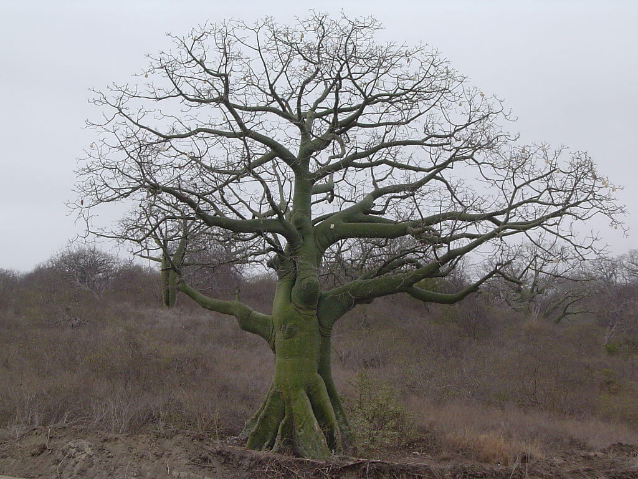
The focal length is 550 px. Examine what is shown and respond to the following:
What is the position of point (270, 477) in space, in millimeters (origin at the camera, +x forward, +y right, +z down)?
(6223, -544, 2680)

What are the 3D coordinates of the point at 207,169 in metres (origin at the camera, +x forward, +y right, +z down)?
(7.80, -1.57, -0.99)

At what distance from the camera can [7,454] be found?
22.1 feet

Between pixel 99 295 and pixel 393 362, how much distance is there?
14.8m

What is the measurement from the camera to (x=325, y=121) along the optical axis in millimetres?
9766

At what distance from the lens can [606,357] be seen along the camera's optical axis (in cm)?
2292

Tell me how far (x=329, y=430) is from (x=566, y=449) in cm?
572

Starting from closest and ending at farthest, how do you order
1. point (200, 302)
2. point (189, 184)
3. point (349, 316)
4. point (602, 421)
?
point (189, 184), point (200, 302), point (602, 421), point (349, 316)

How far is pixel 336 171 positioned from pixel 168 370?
9018 millimetres

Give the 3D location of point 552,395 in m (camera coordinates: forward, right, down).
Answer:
(16.45, 6.96, 4.65)

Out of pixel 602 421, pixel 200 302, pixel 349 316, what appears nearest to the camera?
pixel 200 302

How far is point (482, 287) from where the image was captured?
33.1ft

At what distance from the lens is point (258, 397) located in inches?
545

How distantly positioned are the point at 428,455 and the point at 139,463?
5211 millimetres

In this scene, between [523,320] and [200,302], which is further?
[523,320]

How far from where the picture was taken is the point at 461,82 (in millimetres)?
9648

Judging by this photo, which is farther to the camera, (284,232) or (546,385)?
(546,385)

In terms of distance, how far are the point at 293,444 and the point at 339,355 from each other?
12090 millimetres

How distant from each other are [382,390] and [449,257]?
386cm

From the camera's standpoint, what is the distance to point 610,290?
27.4m

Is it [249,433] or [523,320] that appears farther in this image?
[523,320]

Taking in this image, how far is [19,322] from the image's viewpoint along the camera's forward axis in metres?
20.3

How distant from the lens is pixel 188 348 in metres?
18.7
